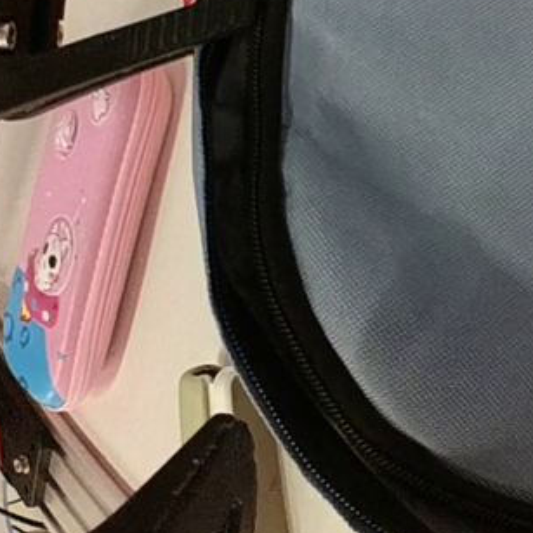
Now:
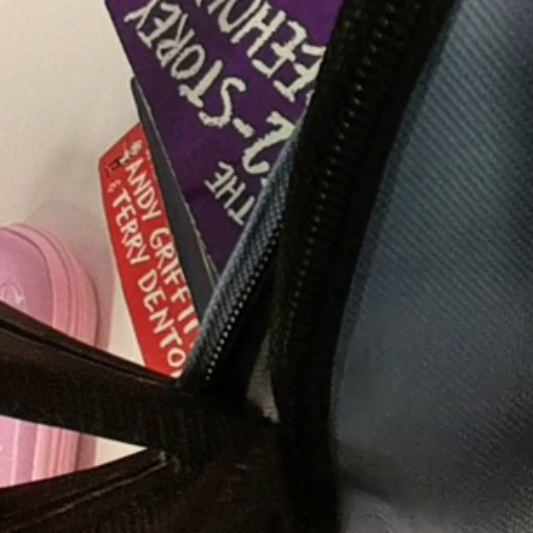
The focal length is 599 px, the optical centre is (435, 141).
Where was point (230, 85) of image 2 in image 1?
out of view
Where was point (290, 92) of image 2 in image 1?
out of view
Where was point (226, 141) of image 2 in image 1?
out of view
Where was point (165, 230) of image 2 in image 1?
hidden
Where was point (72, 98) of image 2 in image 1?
out of view
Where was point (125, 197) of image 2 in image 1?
hidden
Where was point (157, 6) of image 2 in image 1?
out of view
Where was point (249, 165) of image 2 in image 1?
out of view
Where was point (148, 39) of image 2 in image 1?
out of view
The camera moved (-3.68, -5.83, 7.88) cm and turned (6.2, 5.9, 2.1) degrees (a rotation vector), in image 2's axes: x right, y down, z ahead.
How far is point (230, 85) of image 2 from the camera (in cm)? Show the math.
In image 1: out of view, so can't triangulate
Estimated depth ≈ 15.9 cm
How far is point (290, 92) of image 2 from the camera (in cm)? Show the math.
In image 1: out of view, so can't triangulate
Estimated depth ≈ 15.0 cm
